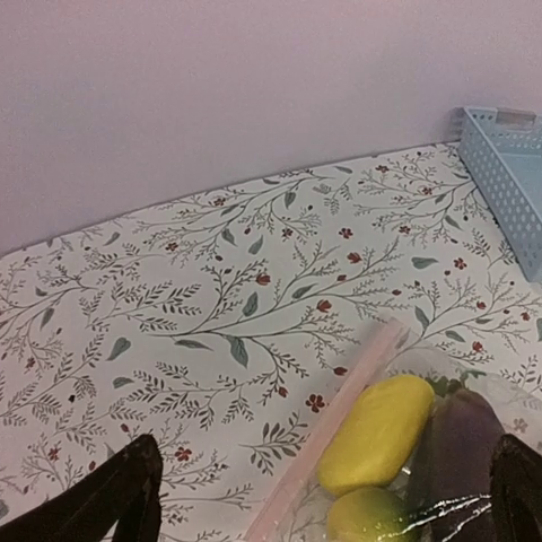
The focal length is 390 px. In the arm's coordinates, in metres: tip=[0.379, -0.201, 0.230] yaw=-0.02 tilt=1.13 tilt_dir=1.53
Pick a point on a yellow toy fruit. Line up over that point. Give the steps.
Yellow toy fruit: pixel (367, 452)
Spot straight below the gripper: (315, 511)
Offset right in the image ≈ 0.036 m
Offset up in the image ≈ 0.042 m
Image right, in the arm's axes = (cos(yaw), sin(yaw)) = (cos(-0.02), sin(-0.02)) = (1.000, -0.020)
Image up, in the arm's axes = (-sin(yaw), cos(yaw)) = (0.020, 1.000)
Move = offset right × image right + offset up × image up = 0.036 × (1.000, -0.020) + 0.042 × (0.020, 1.000) = (0.037, 0.041) m
Target = tip + move = (0.379, -0.201) + (0.037, 0.041) = (0.416, -0.160) m
Distance to move = √(0.037² + 0.041²) = 0.055 m
Already lined up (within 0.02 m)? 0.055 ≥ 0.02, so no
